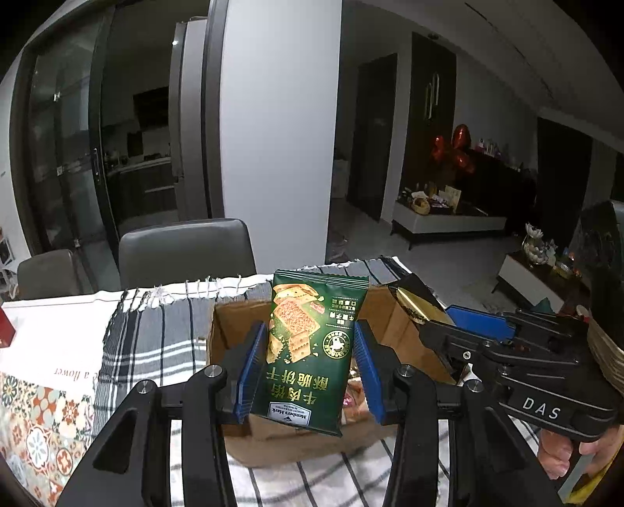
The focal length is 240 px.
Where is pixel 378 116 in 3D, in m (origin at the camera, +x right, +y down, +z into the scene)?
(0.832, -1.776, 2.371)

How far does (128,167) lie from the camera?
2.298 metres

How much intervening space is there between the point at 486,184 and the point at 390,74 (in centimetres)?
180.9

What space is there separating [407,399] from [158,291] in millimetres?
554

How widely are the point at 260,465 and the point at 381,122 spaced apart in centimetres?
301.6

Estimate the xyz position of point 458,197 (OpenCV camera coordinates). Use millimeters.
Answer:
(1604, -724, 2149)

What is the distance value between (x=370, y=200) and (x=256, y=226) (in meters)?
2.042

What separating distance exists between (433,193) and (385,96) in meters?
1.242

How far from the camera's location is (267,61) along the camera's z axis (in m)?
0.828

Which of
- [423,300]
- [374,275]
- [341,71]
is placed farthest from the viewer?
[341,71]

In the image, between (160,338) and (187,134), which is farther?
(187,134)

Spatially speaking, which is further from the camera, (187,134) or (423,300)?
(187,134)

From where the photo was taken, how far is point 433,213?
6.881ft

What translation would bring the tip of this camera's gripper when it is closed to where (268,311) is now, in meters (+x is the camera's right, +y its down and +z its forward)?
(-0.044, 0.015, 0.125)

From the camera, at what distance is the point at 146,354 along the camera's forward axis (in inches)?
12.95

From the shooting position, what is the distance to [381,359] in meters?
0.085

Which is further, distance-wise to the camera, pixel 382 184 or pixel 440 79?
pixel 382 184

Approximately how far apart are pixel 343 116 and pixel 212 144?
104.36 inches

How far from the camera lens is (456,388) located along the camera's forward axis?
67 mm

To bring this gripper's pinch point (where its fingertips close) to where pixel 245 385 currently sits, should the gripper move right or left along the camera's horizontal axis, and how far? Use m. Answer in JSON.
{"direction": "left", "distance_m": 0.022}

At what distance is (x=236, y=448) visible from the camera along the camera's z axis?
13.5cm

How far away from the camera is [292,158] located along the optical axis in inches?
45.63

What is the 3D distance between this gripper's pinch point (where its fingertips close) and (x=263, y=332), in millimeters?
29

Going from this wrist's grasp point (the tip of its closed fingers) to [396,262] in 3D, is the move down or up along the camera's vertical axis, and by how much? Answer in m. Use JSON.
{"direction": "up", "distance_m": 0.042}

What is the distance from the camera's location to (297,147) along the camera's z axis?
1132 millimetres

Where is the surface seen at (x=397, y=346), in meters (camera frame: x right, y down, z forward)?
(0.124, 0.114, 0.307)

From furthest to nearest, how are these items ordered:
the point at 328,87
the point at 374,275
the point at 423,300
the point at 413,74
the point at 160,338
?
the point at 413,74
the point at 328,87
the point at 374,275
the point at 160,338
the point at 423,300
